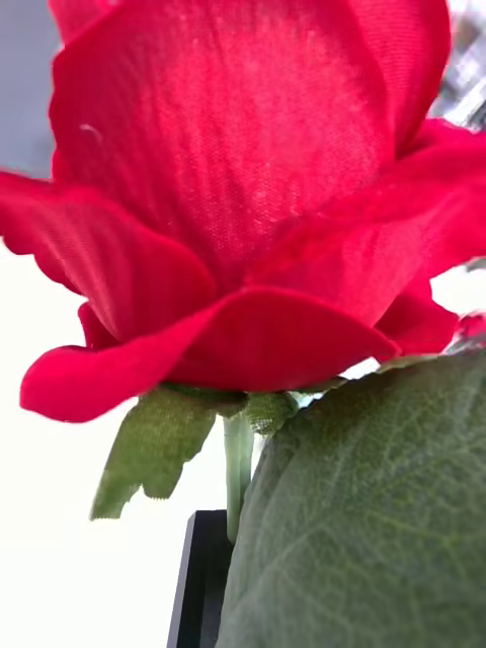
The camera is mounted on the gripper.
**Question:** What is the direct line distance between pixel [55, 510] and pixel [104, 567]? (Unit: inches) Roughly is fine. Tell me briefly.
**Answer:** From pixel [55, 510] to pixel [104, 567] it is 2 in.

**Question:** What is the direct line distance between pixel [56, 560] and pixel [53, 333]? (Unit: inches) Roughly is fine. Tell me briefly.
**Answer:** From pixel [56, 560] to pixel [53, 333] it is 7 in.

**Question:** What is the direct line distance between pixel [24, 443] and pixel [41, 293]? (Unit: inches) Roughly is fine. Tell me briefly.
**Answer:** From pixel [24, 443] to pixel [41, 293] it is 6 in.

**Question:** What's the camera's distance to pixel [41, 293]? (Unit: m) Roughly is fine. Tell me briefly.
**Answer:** From where the picture was taken, pixel [41, 293] is about 0.38 m away.

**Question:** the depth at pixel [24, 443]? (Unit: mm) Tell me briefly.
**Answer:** Pixel [24, 443] lies at roughly 302 mm from the camera.

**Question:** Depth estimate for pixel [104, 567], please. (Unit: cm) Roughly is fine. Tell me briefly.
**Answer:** Pixel [104, 567] sits 29 cm from the camera.

